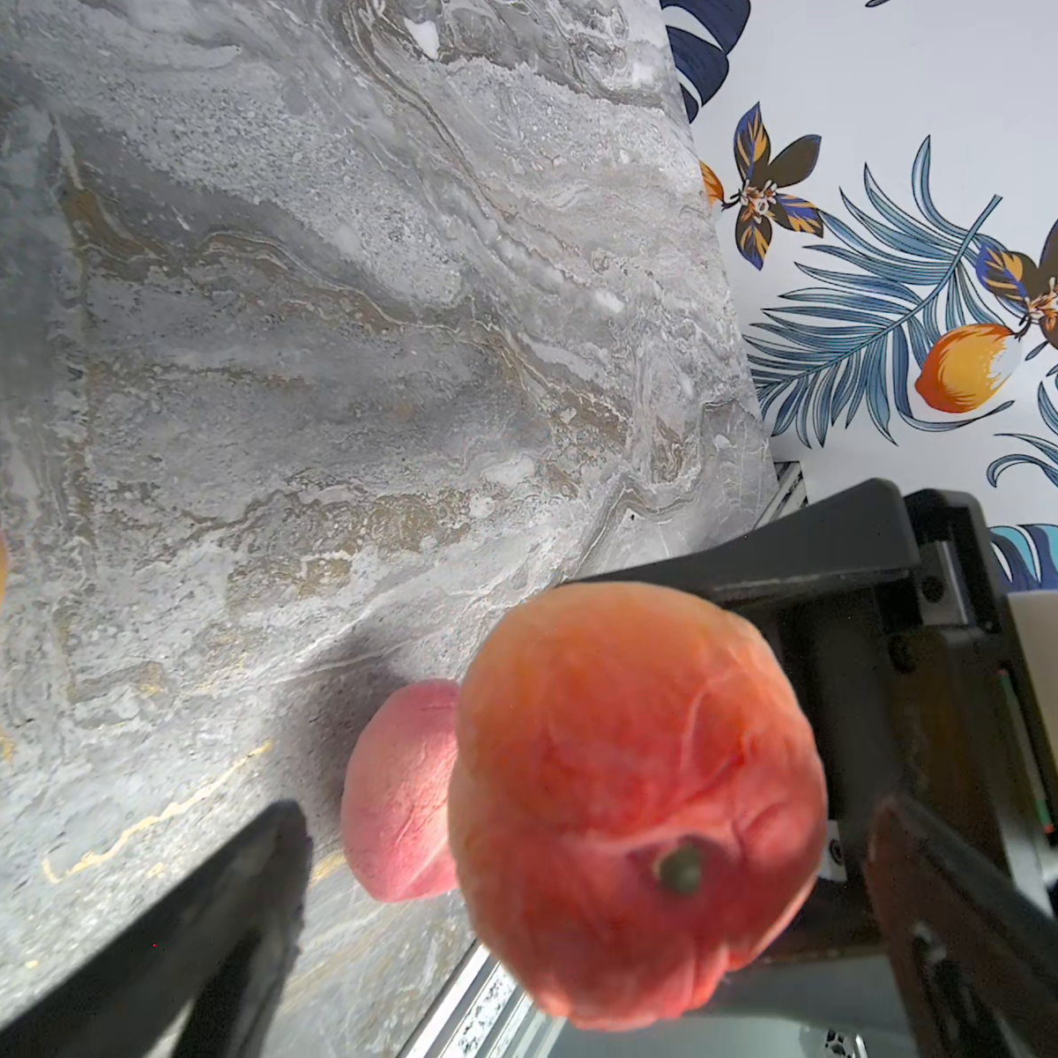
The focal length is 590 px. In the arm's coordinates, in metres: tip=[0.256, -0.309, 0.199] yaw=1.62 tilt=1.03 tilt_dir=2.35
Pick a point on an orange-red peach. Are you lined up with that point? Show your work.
Orange-red peach: pixel (632, 804)
Going straight down, the gripper lands at: (595, 835)
Gap right in the picture: about -0.005 m, ignoring height (the point only appears right of the landing spot because of the viewpoint)
Gap up in the picture: about 0.007 m
Picture right, in the arm's axes = (cos(yaw), sin(yaw)) = (cos(1.62), sin(1.62)) = (-0.049, 0.999)
Picture up, in the arm's axes = (-sin(yaw), cos(yaw)) = (-0.999, -0.049)
Move = gap right * picture right + gap up * picture up = -0.005 * (-0.049, 0.999) + 0.007 * (-0.999, -0.049) = (-0.007, -0.005) m
Target = tip + move = (0.256, -0.309) + (-0.007, -0.005) = (0.249, -0.314) m
Distance to move = sqrt((-0.007)^2 + (-0.005)^2) = 0.009 m
Lined up (within 0.02 m)? 0.009 < 0.02, so yes
